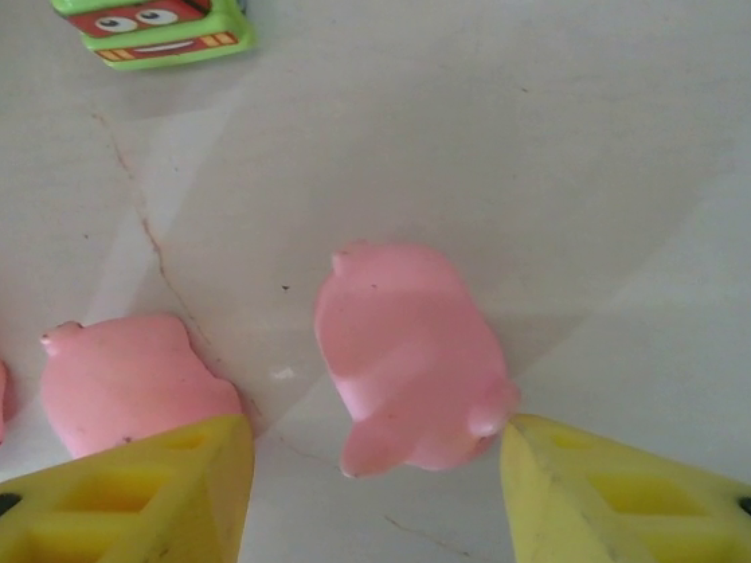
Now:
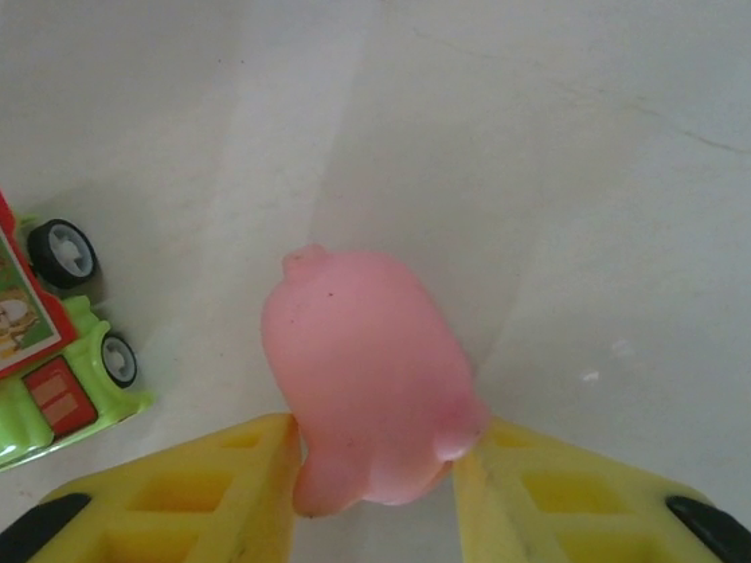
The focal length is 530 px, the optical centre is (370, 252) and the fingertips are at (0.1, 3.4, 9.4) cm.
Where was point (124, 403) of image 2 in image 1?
[234, 18]
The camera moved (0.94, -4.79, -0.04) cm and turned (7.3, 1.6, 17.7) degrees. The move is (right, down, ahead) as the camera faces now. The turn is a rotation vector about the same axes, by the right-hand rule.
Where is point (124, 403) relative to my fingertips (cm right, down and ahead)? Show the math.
In image 1: (234, 18)
Lens distortion: small
With the camera's turn undone = (234, 18) rotated by (-7.3, -1.6, -17.7) degrees = (171, 144)
Disparity in y = 144 - 403 = -259 px
Pixels from centre = 144 - 252 = -108 px
Depth = (focal length * move down - pixels from centre * move ahead) / disparity = (530 * (-4.79) - (-108) * (-0.04)) / (-259) = (-2538.7 - 4.32) / (-259) = -2543.02 / (-259) = 9.8 cm
Right of the camera = (x - centre x) * depth / focal length = (124 - 370) * 9.8 / 530 = -4.5 cm
Down from the camera = (y - centre y) * depth / focal length = (403 - 252) * 9.8 / 530 = 2.8 cm
From the fingertips = (right, down, depth) - fingertips = (-4.5, 2.8, 9.8) - (0.1, 3.4, 9.4) = (-4.6, -0.6, 0.4) cm
Between the fingers? maybe
